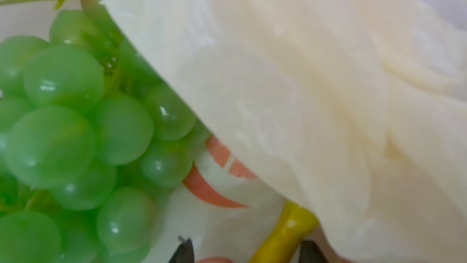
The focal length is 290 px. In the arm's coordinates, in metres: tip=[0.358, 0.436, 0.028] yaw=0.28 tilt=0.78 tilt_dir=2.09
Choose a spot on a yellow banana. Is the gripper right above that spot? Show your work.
Yellow banana: at (267, 262)
Where the gripper would land: (249, 252)
Gap right in the image ≈ 0.006 m
Gap up in the image ≈ -0.003 m
Image right, in the arm's axes = (cos(yaw), sin(yaw)) = (cos(0.28), sin(0.28)) = (0.961, 0.276)
Image up, in the arm's axes = (-sin(yaw), cos(yaw)) = (-0.276, 0.961)
Move = gap right × image right + gap up × image up = 0.006 × (0.961, 0.276) + (-0.003) × (-0.276, 0.961) = (0.007, -0.001) m
Goal = tip + move = (0.358, 0.436) + (0.007, -0.001) = (0.365, 0.435) m
Length of the move = √(0.007² + (-0.001)²) = 0.007 m
Lined up (within 0.02 m)? 0.007 < 0.02, so yes
